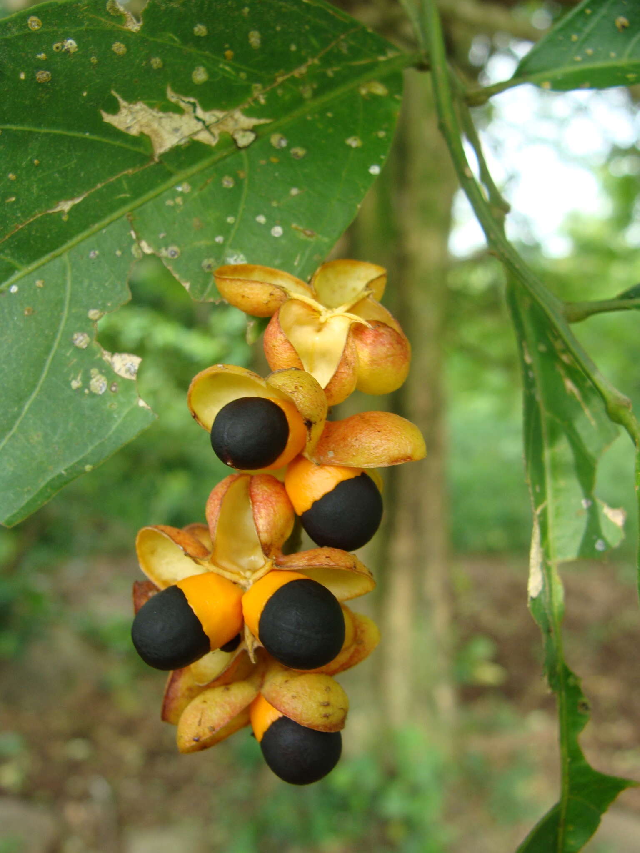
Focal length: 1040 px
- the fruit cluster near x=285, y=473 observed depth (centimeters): 13.5
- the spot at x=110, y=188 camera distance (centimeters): 14.8
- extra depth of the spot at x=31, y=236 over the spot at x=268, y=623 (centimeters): 2.2
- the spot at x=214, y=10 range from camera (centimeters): 14.7
